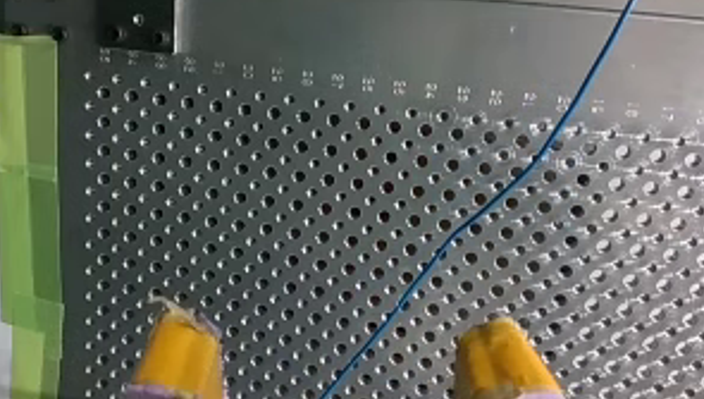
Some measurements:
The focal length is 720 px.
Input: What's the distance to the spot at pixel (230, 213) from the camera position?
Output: 495 millimetres
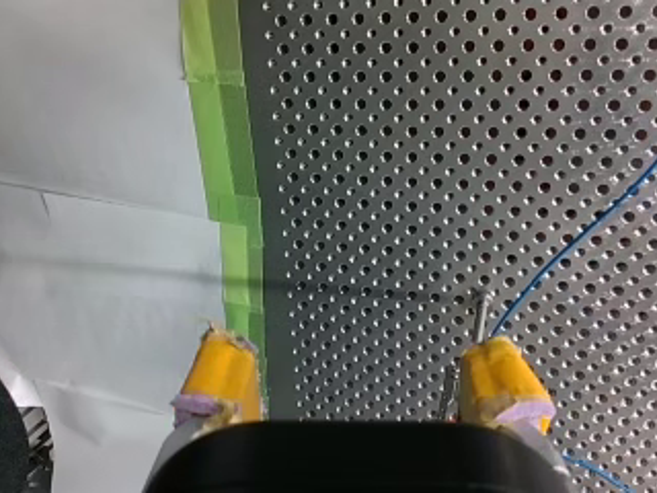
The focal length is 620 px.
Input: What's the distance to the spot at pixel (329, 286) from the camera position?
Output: 547 millimetres
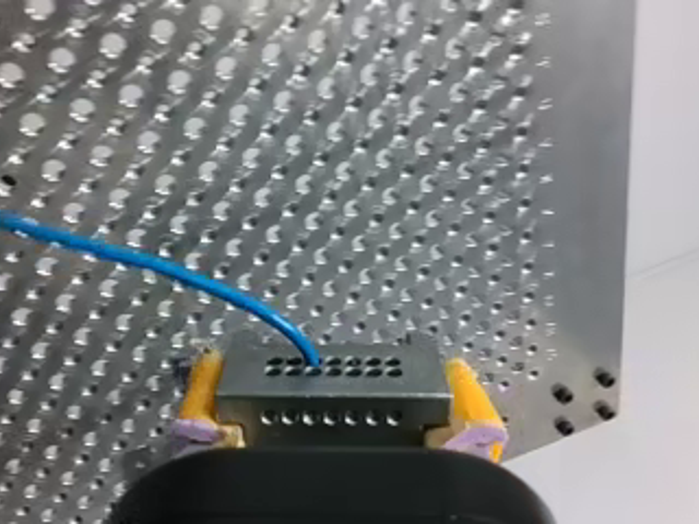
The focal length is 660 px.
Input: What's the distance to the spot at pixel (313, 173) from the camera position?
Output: 305 millimetres
